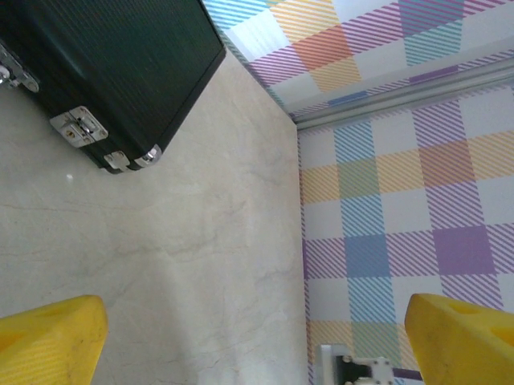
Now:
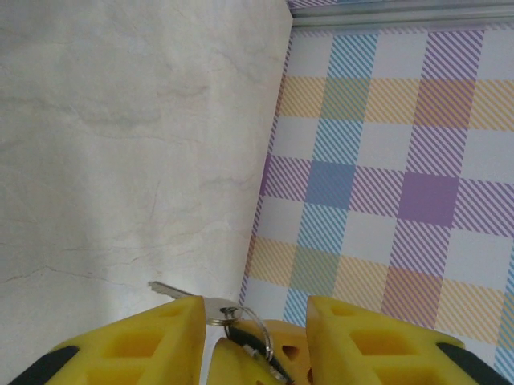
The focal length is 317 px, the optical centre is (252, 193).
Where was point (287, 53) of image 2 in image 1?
[298, 151]
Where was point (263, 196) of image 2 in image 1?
[307, 280]
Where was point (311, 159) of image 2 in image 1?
[342, 236]
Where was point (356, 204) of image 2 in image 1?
[396, 269]
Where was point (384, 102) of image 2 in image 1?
[393, 173]
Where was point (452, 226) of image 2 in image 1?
[496, 272]
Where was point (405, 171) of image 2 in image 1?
[432, 229]
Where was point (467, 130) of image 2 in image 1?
[475, 181]
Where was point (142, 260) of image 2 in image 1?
[222, 361]
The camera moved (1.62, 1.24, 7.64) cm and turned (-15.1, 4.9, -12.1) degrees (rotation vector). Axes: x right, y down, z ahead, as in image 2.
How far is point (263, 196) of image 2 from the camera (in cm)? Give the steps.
Same point in image 1: (307, 280)
Lens distortion: small
With the camera's turn undone = (307, 280) rotated by (15.1, -4.9, 12.1) degrees = (268, 201)
Disparity in x = 268 - 263 = 5 px, too small to triangulate
Estimated depth ≈ 67.6 cm
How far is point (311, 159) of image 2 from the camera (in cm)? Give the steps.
Same point in image 1: (342, 236)
Lens distortion: small
With the camera's turn undone = (342, 236) rotated by (15.1, -4.9, 12.1) degrees = (311, 167)
Disparity in y = 167 - 159 = 8 px, too small to triangulate
Estimated depth ≈ 64.6 cm
